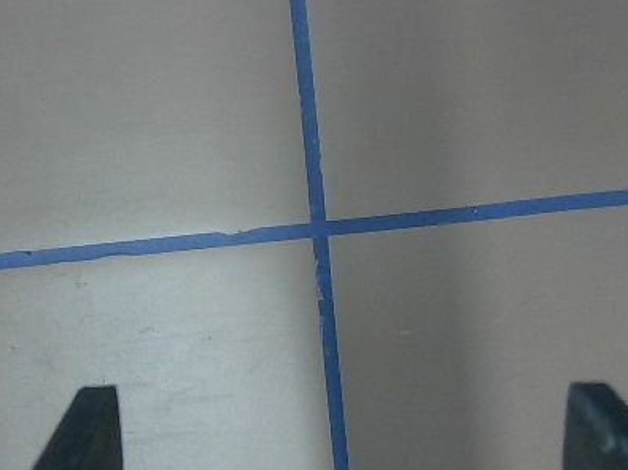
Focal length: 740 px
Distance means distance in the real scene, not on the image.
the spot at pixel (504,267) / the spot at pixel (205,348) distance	200 mm.
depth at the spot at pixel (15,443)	486 mm.
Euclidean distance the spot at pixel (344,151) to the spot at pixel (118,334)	187 mm.
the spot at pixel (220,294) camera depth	479 mm.
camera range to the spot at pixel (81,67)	458 mm.
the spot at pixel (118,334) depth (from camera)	480 mm.
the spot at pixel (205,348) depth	483 mm.
